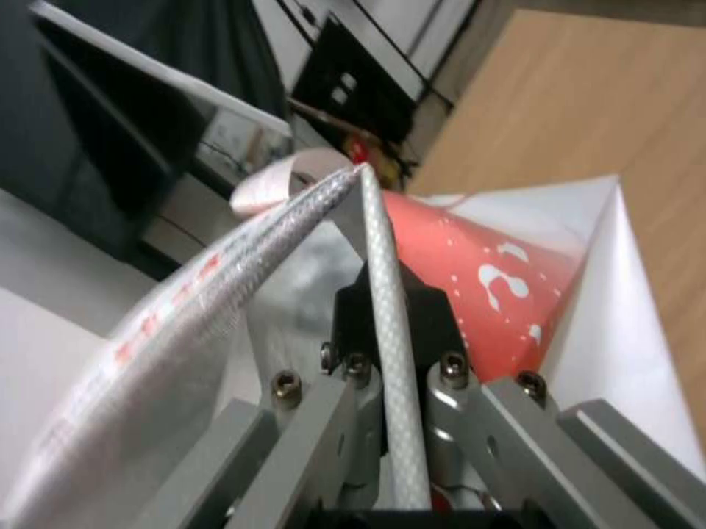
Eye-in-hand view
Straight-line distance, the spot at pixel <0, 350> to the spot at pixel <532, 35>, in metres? 1.070
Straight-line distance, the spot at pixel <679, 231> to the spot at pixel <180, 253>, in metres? 0.949
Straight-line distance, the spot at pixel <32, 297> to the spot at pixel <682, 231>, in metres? 0.991
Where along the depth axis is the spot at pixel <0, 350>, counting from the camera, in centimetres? 72.0
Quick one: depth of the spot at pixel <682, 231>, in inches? 10.3
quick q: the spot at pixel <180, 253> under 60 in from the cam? Yes
